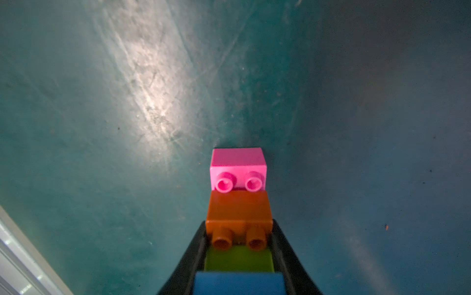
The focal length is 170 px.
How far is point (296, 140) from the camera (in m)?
0.106
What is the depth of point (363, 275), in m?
0.182
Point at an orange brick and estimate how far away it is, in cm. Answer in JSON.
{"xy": [238, 212], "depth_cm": 8.0}
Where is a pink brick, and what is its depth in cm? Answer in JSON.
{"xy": [238, 166], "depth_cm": 8.9}
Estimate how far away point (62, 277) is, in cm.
16.0
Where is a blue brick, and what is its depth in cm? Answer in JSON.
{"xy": [238, 283], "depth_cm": 5.7}
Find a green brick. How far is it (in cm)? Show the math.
Pixel: (238, 259)
Edges: (205, 258), (272, 258)
Apparent span = 272 − 205 = 67 px
Actual span ≈ 3.0 cm
Distance = focal length × actual span ÷ apparent span = 170 × 3.0 ÷ 67 = 7.6 cm
